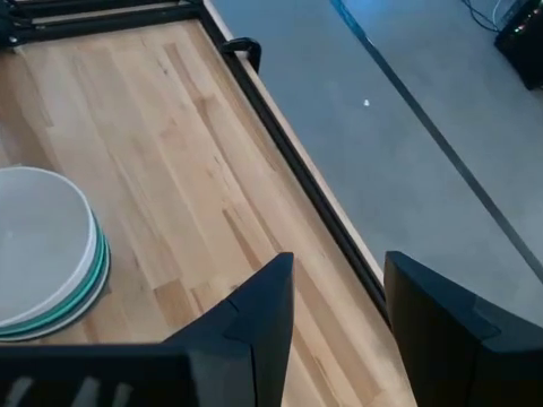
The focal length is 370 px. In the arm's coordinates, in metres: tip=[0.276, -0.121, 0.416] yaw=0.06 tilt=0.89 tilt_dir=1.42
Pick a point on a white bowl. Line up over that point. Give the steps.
White bowl: pixel (16, 216)
Where the gripper would land: (231, 376)
Error right in the picture ≈ -0.238 m
Error up in the picture ≈ 0.128 m
Picture right, in the arm's axes = (cos(yaw), sin(yaw)) = (cos(0.06), sin(0.06)) = (0.998, 0.060)
Picture up, in the arm's axes = (-sin(yaw), cos(yaw)) = (-0.060, 0.998)
Move = error right × picture right + error up × picture up = -0.238 × (0.998, 0.060) + 0.128 × (-0.060, 0.998) = (-0.245, 0.113) m
Target = tip + move = (0.276, -0.121) + (-0.245, 0.113) = (0.031, -0.008) m
Distance to move = √((-0.245)² + 0.113²) = 0.270 m
Lined up already (within 0.02 m)? 0.270 ≥ 0.02, so no
